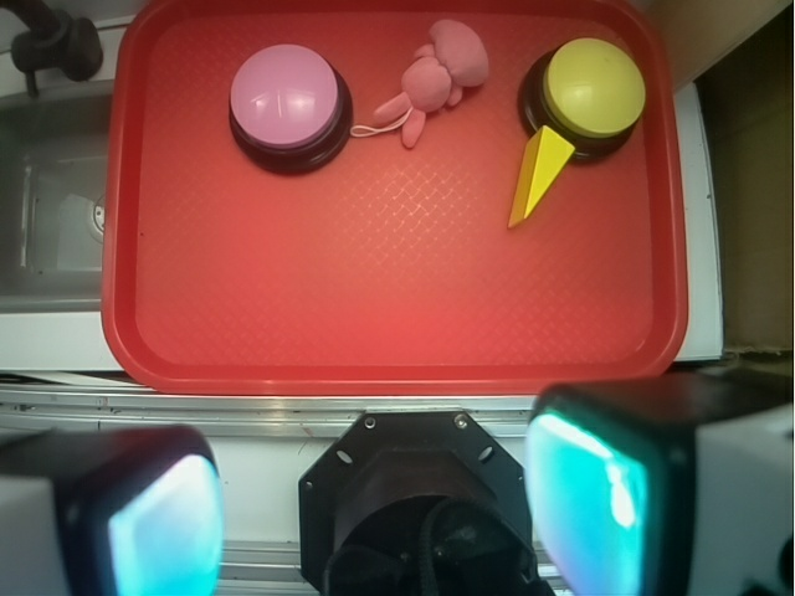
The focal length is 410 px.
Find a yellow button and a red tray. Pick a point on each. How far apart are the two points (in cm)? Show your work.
Yellow button: at (594, 86), depth ≈ 26.1 cm
Red tray: at (374, 323), depth ≈ 29.0 cm
Gap across the image ≈ 21.6 cm
Depth gap = 29.0 − 26.1 = 2.9 cm
Total distance = √(gap across the image² + depth gap²) = √(21.6² + 2.9²) = 21.8 cm
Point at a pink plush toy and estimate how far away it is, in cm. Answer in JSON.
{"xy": [435, 77], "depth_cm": 26.8}
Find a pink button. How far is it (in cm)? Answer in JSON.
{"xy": [287, 98], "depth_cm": 26.1}
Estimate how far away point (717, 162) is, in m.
0.313
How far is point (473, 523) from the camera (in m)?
0.189
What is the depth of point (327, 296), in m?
0.290
